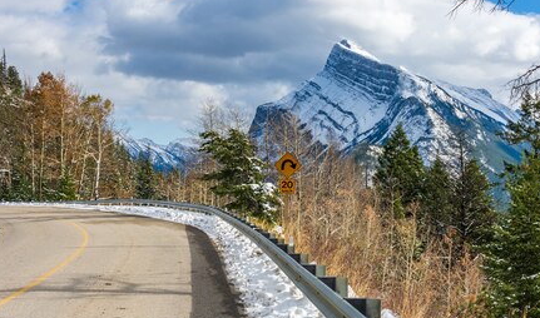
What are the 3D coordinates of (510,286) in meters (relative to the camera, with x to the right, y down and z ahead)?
(9.25, 4.88, 21.33)

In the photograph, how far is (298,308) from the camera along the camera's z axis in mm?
7830

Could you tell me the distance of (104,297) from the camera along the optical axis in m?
9.01

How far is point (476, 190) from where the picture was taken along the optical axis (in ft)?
131

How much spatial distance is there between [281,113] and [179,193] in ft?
125

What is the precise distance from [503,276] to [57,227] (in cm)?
1803

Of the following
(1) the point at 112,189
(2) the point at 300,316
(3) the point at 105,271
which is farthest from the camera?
(1) the point at 112,189

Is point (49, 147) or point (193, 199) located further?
point (193, 199)

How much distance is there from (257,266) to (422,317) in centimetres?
493

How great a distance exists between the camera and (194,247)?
16325mm

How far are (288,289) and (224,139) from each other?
22581 millimetres

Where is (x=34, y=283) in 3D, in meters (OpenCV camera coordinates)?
(-4.23, 2.23, 10.24)

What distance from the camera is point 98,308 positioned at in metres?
8.16

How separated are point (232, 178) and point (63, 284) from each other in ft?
67.8

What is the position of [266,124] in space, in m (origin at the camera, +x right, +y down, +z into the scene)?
(-0.28, -2.67, 42.83)

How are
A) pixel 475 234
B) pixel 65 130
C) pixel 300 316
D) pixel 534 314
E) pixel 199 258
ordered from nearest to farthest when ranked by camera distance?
pixel 300 316 → pixel 199 258 → pixel 534 314 → pixel 475 234 → pixel 65 130

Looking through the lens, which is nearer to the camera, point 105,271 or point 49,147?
point 105,271

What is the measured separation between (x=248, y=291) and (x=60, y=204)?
33.3 metres

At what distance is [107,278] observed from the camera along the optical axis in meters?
10.8

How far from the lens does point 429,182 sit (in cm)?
4757

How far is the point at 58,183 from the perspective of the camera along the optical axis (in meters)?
52.0

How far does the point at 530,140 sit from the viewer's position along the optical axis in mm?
36959
